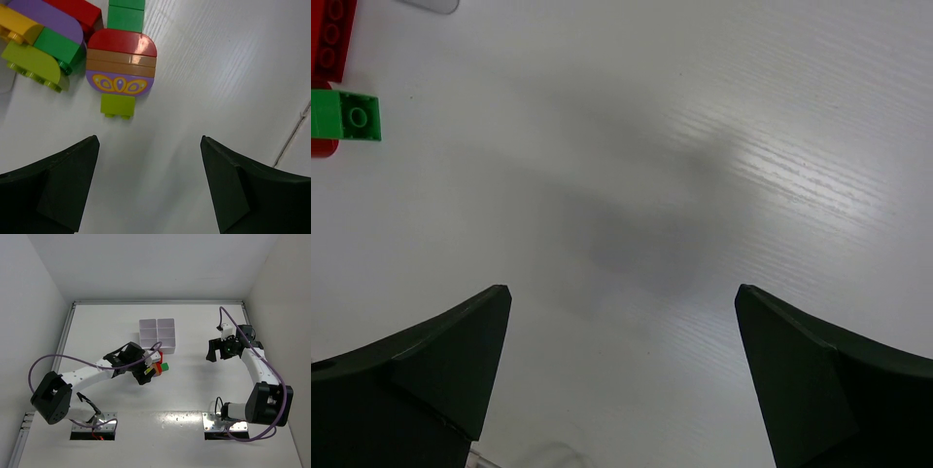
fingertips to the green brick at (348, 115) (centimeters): 23.5
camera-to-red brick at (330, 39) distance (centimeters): 25.8
